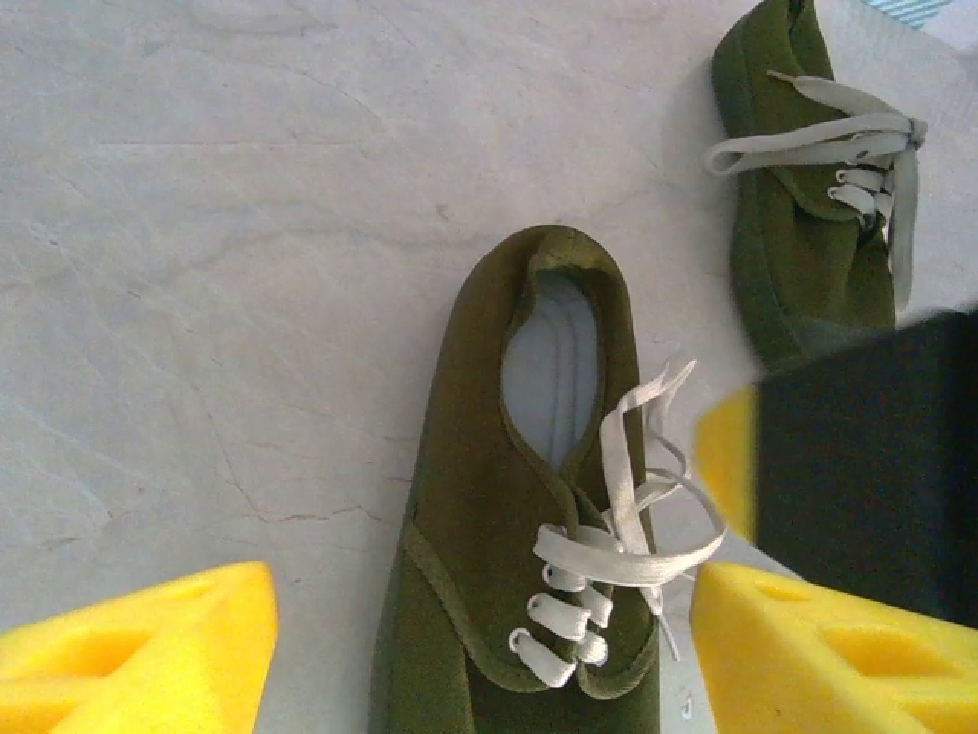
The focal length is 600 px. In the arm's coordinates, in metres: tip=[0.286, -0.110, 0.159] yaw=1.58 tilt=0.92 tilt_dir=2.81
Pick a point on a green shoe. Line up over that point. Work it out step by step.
Green shoe: pixel (822, 153)
Spot straight below the gripper: (326, 607)
Offset right in the image ≈ 0.219 m
Offset up in the image ≈ 0.214 m
Image right, in the arm's axes = (cos(yaw), sin(yaw)) = (cos(1.58), sin(1.58)) = (-0.009, 1.000)
Image up, in the arm's axes = (-sin(yaw), cos(yaw)) = (-1.000, -0.009)
Move = offset right · image right + offset up · image up = 0.219 · (-0.009, 1.000) + 0.214 · (-1.000, -0.009) = (-0.216, 0.217) m
New position = tip + move = (0.286, -0.110) + (-0.216, 0.217) = (0.070, 0.107) m
Length of the move = √((-0.216)² + 0.217²) = 0.306 m
Lined up already (within 0.02 m)? 0.306 ≥ 0.02, so no
